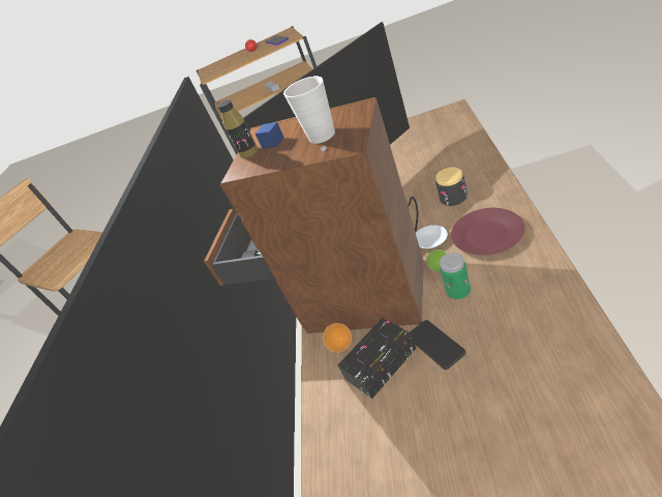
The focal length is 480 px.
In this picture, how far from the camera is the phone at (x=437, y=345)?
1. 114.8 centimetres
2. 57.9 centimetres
1. 114.8 centimetres
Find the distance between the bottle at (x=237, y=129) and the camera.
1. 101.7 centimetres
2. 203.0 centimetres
1. 101.7 centimetres
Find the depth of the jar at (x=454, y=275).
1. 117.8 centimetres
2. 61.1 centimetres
1. 117.8 centimetres
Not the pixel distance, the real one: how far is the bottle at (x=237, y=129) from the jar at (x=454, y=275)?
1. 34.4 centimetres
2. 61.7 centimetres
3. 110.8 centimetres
2. 61.7 centimetres
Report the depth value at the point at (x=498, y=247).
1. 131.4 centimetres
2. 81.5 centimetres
1. 131.4 centimetres
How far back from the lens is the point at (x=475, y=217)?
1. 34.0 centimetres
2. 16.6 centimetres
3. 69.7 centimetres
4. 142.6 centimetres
4. 142.6 centimetres
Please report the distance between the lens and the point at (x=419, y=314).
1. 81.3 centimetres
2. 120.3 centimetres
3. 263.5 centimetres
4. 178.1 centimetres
2. 120.3 centimetres
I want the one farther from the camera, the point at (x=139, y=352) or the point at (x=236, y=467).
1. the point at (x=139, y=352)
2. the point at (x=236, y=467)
2. the point at (x=236, y=467)
